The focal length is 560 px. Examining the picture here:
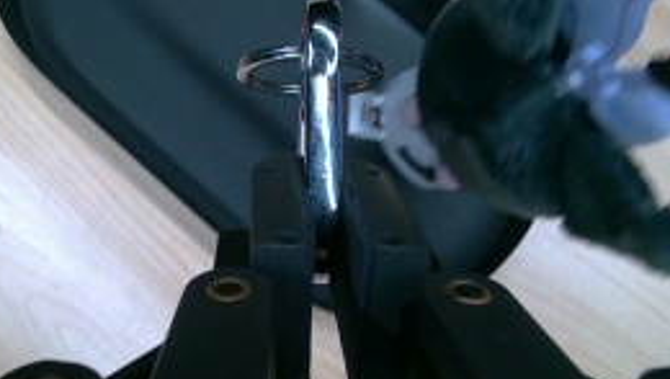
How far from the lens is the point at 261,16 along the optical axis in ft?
0.94

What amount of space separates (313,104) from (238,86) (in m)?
0.20

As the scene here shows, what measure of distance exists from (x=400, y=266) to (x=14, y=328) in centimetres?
26.1

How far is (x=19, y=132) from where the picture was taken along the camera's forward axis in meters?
0.27

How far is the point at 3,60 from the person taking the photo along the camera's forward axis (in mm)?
275

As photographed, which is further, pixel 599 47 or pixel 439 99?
pixel 439 99

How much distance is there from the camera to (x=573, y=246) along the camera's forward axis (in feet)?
0.97

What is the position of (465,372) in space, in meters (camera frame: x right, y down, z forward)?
(0.014, 0.020, 0.062)

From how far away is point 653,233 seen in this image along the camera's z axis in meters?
0.13

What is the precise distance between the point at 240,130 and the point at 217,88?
0.98 inches

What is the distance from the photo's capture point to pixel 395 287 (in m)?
0.08

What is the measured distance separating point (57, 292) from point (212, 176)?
0.10 m

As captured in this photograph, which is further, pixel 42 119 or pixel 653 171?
pixel 653 171

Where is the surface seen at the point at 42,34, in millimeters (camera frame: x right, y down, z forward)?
(-154, -82, 278)

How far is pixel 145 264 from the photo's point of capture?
0.901ft

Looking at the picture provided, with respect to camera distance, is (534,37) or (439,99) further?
(439,99)

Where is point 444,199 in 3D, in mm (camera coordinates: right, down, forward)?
(54, 5, 289)

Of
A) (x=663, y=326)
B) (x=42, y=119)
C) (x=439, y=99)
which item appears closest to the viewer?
(x=439, y=99)

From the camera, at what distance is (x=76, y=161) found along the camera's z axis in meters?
0.28

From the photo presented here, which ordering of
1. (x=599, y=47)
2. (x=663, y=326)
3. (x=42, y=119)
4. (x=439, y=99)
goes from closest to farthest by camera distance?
(x=599, y=47) < (x=439, y=99) < (x=42, y=119) < (x=663, y=326)

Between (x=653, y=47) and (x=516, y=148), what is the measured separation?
0.19 metres

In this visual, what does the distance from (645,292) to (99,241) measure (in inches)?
10.80

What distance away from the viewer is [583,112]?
0.15m
